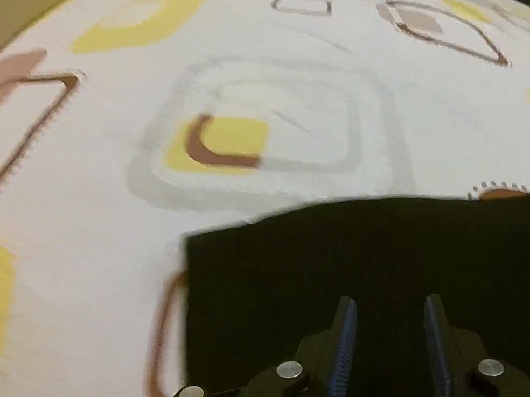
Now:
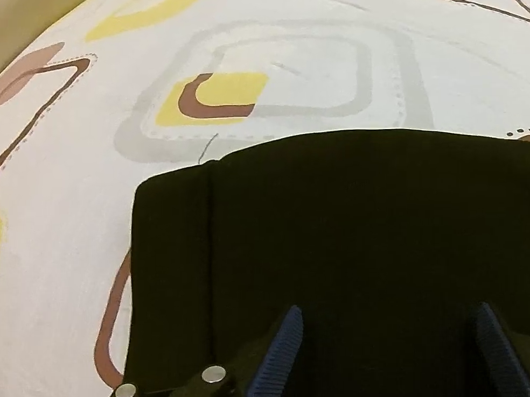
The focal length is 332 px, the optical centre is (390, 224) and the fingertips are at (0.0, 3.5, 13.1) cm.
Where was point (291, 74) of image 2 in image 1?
[289, 124]
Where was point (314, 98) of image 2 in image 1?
[312, 152]
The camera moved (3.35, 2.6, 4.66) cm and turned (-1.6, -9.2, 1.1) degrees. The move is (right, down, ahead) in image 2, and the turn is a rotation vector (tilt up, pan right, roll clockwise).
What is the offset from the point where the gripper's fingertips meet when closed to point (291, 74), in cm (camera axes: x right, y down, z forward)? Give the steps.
In image 1: (289, 124)
Lens distortion: too large to triangulate
Estimated depth ≈ 24.1 cm
Right of the camera ≈ -8.0 cm
Down from the camera ≈ -12.2 cm
Offset = (right, down, depth) - fingertips = (-8.0, -12.2, 24.1) - (0.0, 3.5, 13.1) = (-8.0, -15.7, 11.0) cm
Would the fingertips close on that exact spot? no
